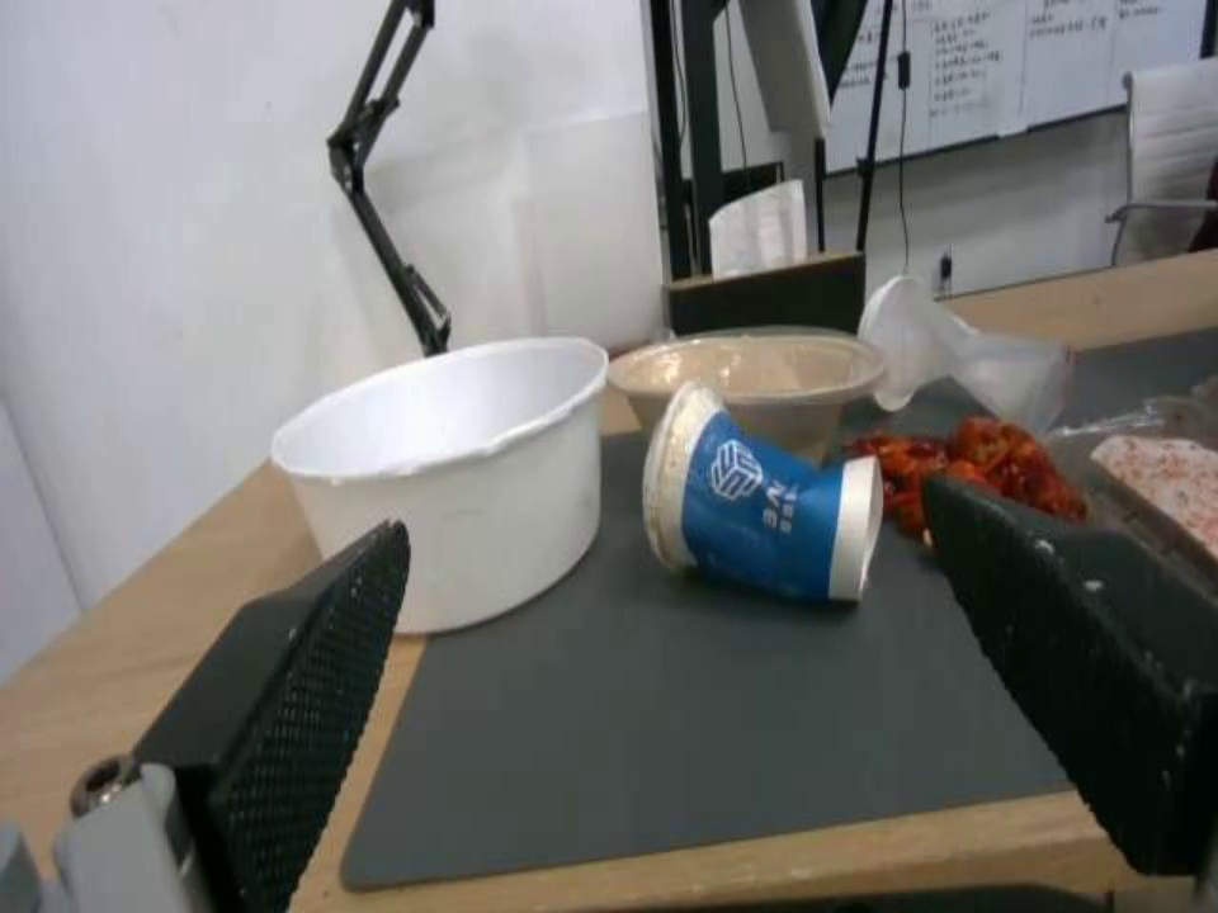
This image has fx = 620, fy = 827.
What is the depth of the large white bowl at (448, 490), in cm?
37.1
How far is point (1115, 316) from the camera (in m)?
0.657
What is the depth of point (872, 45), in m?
2.454
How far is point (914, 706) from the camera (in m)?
0.267
